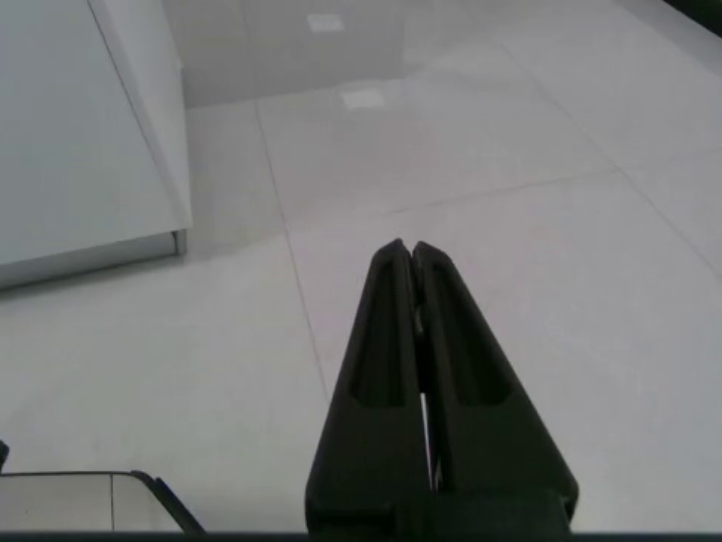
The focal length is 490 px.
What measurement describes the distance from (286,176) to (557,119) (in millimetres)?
657

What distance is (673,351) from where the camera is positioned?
0.787m

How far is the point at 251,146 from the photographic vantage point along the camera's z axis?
1125 mm

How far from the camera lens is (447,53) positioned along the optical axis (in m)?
1.348

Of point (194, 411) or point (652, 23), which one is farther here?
point (652, 23)

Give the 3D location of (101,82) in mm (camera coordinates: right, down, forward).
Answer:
(-321, -234, 611)

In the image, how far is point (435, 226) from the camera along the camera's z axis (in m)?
0.959

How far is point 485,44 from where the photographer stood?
1.370m

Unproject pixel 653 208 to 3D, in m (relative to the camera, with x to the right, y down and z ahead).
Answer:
(0.599, -0.128, 0.980)

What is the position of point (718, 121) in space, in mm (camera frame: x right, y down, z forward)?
(865, -363, 1148)

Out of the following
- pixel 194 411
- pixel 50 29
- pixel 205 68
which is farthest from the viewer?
pixel 205 68

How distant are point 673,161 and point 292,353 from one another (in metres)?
0.927

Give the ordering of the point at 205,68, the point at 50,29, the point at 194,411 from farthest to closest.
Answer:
the point at 205,68 → the point at 194,411 → the point at 50,29

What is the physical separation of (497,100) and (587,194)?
14.11 inches

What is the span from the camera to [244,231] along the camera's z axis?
969 mm

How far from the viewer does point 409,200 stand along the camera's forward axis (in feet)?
3.292

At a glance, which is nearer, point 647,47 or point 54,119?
point 54,119

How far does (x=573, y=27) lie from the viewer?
4.659 feet

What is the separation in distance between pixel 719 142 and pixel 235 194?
3.631ft

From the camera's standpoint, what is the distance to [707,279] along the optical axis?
872 millimetres

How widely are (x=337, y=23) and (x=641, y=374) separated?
3.305 feet

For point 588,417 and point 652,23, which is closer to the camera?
point 588,417

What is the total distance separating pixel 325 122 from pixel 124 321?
63.3 centimetres
